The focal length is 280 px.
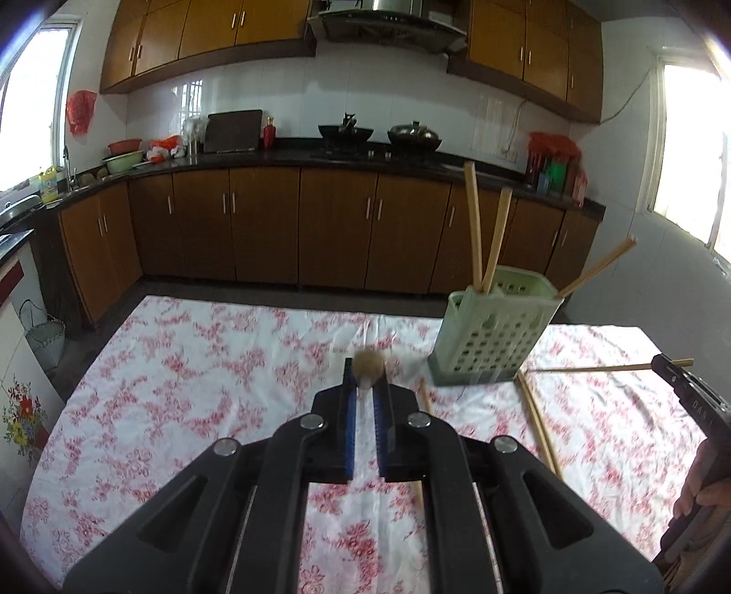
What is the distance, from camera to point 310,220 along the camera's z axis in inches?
54.01

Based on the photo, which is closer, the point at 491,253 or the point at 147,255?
the point at 491,253

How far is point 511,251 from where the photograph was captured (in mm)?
1491

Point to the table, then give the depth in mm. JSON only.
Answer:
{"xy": [182, 389], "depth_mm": 273}

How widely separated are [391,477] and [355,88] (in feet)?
6.50

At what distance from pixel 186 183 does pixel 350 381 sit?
5.239ft

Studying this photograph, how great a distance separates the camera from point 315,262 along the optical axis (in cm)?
151.5

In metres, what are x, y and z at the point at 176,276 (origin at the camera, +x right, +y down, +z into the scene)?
(-1.200, -0.141, 1.507)

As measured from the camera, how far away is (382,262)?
1530 millimetres

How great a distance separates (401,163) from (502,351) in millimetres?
1258

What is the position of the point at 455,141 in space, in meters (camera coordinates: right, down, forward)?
(0.632, -1.085, 1.652)

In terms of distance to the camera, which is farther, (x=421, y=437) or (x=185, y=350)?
(x=185, y=350)

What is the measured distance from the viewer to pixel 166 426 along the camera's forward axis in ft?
0.74

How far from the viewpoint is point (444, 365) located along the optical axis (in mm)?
322

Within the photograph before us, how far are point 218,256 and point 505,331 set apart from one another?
155.6cm

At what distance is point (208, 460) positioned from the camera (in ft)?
0.18

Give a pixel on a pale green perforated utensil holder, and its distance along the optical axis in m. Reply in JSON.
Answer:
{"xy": [491, 336], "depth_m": 0.291}

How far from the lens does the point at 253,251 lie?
1.45 meters

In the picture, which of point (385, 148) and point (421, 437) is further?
point (385, 148)
